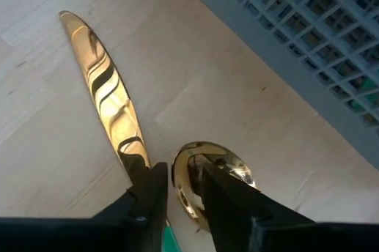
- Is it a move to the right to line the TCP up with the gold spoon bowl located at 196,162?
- Yes
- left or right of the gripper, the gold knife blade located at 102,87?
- That's left.
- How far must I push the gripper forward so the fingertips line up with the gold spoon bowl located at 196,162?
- Looks like 1.7 centimeters.
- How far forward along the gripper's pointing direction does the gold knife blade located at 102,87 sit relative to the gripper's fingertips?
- Approximately 3.1 centimeters.
